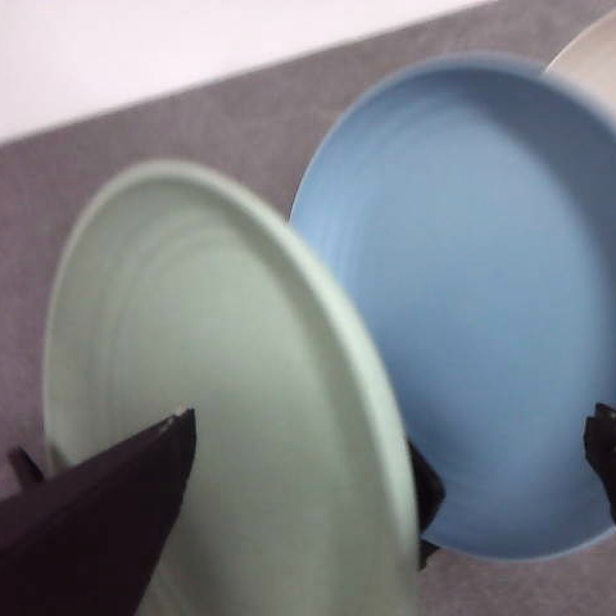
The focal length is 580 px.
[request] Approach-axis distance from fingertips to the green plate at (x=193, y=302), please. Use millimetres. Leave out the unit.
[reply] 93
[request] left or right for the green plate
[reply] left
